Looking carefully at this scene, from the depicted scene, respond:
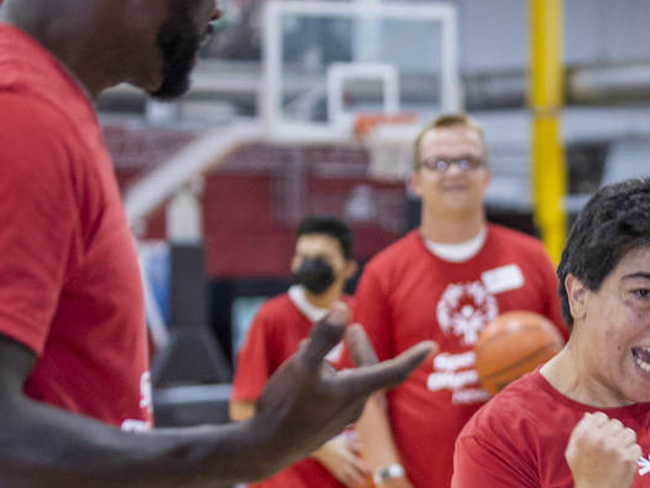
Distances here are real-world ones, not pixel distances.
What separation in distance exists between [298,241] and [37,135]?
13.1 feet

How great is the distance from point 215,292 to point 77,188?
16.9 meters

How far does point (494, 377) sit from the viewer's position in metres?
4.06

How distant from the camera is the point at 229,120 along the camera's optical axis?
59.4 feet

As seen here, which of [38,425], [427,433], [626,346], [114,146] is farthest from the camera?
[114,146]

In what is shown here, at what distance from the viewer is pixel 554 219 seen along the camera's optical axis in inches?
540

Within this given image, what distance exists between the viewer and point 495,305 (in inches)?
169

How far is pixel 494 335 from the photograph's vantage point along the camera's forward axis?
4.09m

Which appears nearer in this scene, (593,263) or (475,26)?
(593,263)

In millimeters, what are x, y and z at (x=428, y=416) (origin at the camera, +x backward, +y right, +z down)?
(-4234, 258, 432)

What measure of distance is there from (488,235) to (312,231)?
3.42 feet

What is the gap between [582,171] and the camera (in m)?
20.5

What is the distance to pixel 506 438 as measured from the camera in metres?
2.23

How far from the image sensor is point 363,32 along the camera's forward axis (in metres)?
15.7

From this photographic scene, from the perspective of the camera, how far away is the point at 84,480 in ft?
4.51

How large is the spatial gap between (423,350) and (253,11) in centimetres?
1622

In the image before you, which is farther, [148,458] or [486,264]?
[486,264]

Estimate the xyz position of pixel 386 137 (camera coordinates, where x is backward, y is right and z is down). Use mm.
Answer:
(-13808, 502, -860)

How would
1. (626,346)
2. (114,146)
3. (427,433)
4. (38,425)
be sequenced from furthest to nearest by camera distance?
(114,146), (427,433), (626,346), (38,425)

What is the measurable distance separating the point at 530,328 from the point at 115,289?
8.60 feet

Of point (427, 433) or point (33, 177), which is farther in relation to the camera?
point (427, 433)

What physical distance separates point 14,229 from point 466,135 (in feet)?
9.99

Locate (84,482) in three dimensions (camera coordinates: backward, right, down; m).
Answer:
(-1.38, -0.19, 0.19)
